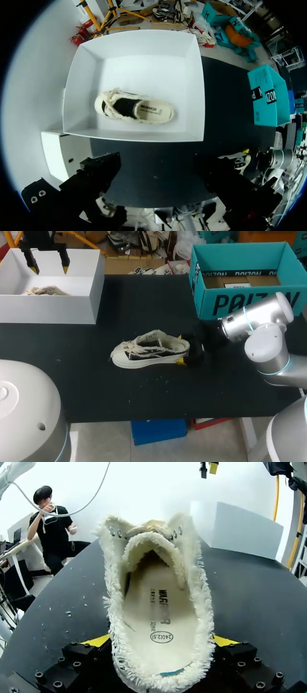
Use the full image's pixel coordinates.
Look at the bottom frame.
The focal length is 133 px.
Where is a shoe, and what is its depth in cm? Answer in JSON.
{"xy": [192, 597], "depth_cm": 9.3}
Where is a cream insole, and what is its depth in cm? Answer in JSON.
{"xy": [156, 617], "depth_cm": 11.2}
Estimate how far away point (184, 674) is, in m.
0.065
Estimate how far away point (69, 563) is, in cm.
25.3
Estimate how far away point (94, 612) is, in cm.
14.3
